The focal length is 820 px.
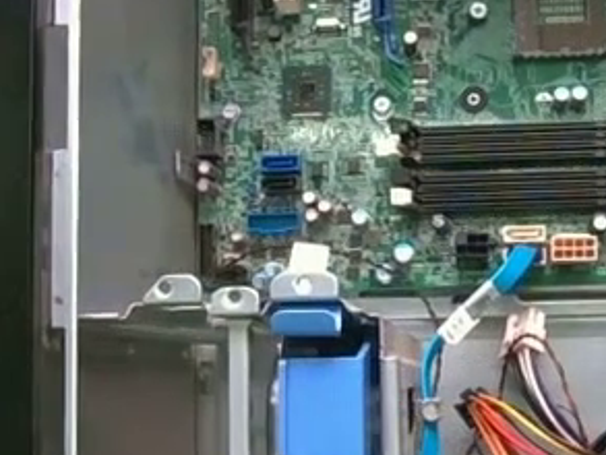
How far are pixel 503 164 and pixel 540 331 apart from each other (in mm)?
72

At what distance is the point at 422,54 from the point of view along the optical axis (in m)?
0.36

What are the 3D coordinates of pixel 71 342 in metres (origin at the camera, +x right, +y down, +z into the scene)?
(-0.056, 0.029, 0.209)

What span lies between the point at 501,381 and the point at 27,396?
0.20 meters

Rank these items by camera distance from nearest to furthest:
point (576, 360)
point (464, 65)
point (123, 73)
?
1. point (123, 73)
2. point (576, 360)
3. point (464, 65)

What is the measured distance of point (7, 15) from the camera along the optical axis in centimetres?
22.0

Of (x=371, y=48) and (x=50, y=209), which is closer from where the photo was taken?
(x=50, y=209)

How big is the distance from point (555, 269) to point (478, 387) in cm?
5.9

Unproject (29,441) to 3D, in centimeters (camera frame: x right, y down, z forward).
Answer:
(-6.4, 5.1, 20.1)

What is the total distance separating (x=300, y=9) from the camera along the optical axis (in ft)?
1.22

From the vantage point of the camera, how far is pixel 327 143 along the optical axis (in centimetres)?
36.2

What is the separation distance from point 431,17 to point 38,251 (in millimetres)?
216

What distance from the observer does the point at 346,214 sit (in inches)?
13.91

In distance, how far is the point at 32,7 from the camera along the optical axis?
21.9cm

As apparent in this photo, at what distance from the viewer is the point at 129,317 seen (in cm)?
22.7

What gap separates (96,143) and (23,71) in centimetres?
6.9

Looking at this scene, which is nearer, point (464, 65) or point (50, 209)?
point (50, 209)

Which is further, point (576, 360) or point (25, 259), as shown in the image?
point (576, 360)

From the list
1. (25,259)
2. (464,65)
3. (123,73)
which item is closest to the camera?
(25,259)

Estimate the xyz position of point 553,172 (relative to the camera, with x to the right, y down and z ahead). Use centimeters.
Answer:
(10.4, -2.3, 33.4)

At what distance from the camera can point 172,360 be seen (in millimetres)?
338

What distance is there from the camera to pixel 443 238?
34.3 cm

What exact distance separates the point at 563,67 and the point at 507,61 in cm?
2.4
